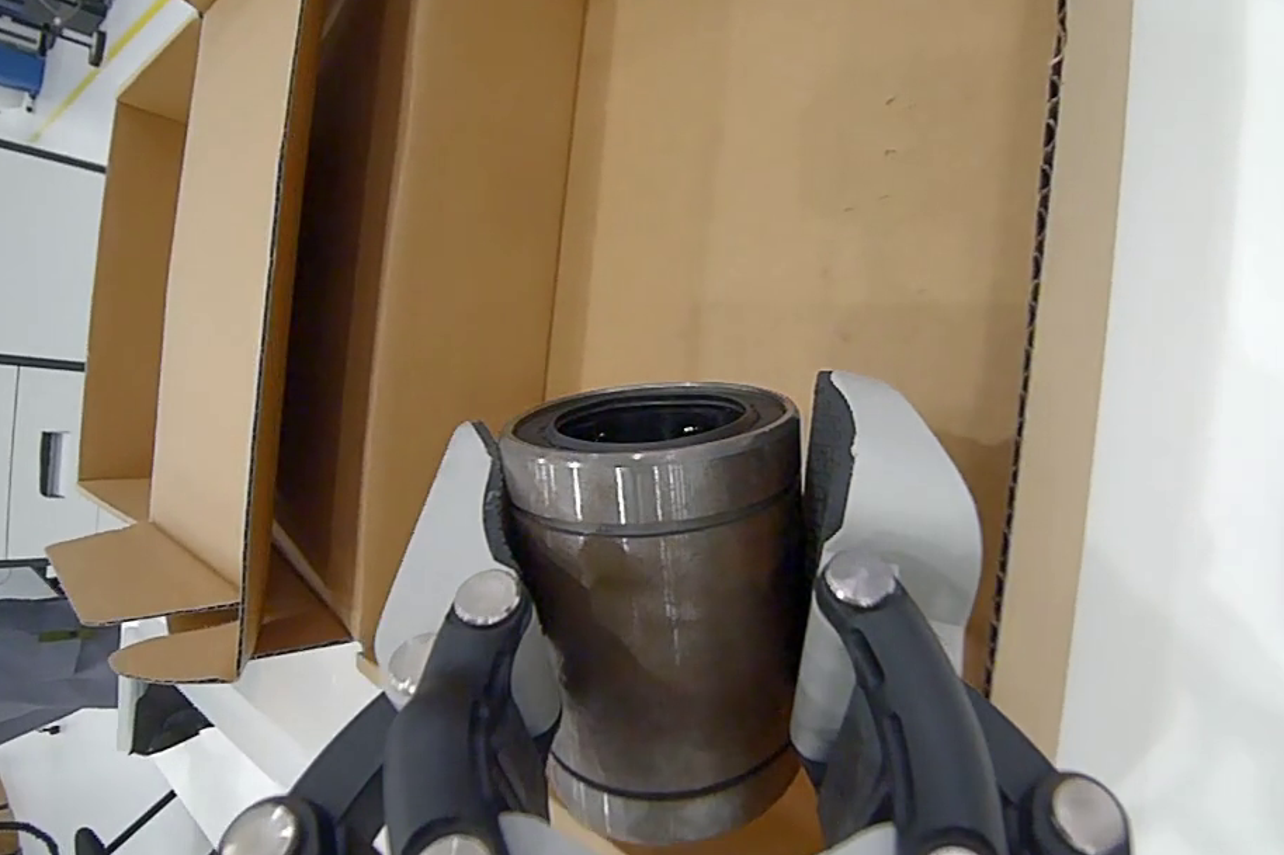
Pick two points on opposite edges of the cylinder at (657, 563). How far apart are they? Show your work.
Actual span: about 7.8 cm
Edge pixels: (646, 388), (675, 842)
Apparent span = sqrt((675 - 646)^2 + (842 - 388)^2) = 455 px
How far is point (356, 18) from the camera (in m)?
0.262
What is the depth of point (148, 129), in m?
0.525
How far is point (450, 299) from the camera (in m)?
0.244
